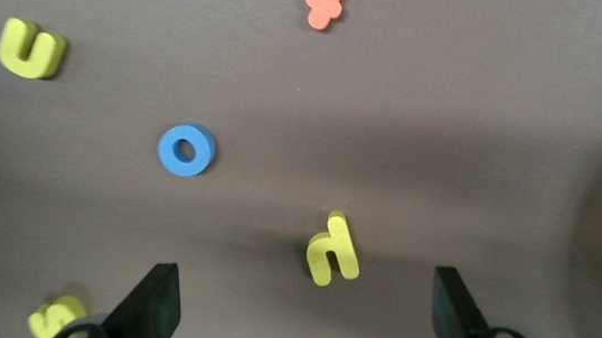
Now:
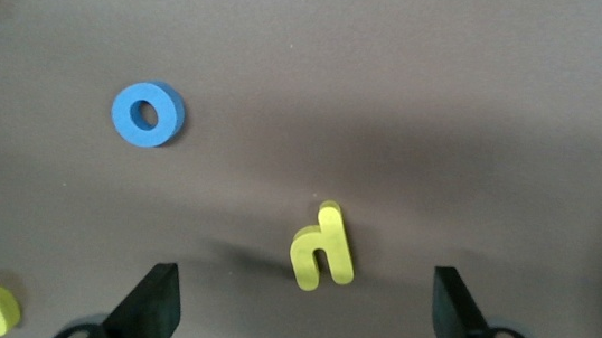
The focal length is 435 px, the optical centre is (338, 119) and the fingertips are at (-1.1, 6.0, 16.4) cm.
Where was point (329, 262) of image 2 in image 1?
[338, 261]
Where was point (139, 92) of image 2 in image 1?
[179, 132]
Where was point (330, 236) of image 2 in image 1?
[338, 240]
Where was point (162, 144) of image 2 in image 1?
[199, 173]
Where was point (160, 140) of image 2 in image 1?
[197, 170]
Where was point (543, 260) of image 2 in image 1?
[517, 242]
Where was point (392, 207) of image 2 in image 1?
[388, 211]
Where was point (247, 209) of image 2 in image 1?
[269, 220]
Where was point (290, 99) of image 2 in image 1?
[300, 130]
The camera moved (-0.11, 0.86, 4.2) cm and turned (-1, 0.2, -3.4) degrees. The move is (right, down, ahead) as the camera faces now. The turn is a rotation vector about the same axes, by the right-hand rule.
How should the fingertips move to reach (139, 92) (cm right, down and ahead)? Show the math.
Same point in image 1: (179, 132)
Lens distortion: small
With the camera's turn undone = (179, 132) rotated by (1, -0.2, 3.4) degrees = (177, 115)
Disparity in x = 177 - 139 = 38 px
Pixels from centre = 177 - 338 = -161 px
Depth = (focal length * move right - pixels from centre * move ahead) / disparity = (435 * (-0.11) - (-161) * 4.2) / 38 = (-47.85 - (-676.2)) / 38 = 628.35 / 38 = 16.5 cm
Right of the camera = (x - centre x) * depth / focal length = (139 - 338) * 16.5 / 435 = -7.5 cm
Down from the camera = (y - centre y) * depth / focal length = (92 - 119) * 16.5 / 435 = -1.0 cm
Offset = (right, down, depth) - fingertips = (-7.5, -1.0, 16.5) - (-1.1, 6.0, 16.4) = (-6.4, -7.0, 0.1) cm
Between the fingers? no
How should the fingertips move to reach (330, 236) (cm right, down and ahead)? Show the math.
Same point in image 1: (338, 240)
Lens distortion: small
With the camera's turn undone = (338, 240) rotated by (1, -0.2, 3.4) degrees = (330, 232)
Disparity in y = 232 - 236 = -4 px, too small to triangulate
Depth by eye ≈ 17.1 cm
Right of the camera = (x - centre x) * depth / focal length = (330 - 338) * 17.1 / 435 = -0.3 cm
Down from the camera = (y - centre y) * depth / focal length = (236 - 119) * 17.1 / 435 = 4.6 cm
Offset = (right, down, depth) - fingertips = (-0.3, 4.6, 17.1) - (-1.1, 6.0, 16.4) = (0.8, -1.4, 0.7) cm
Between the fingers? maybe
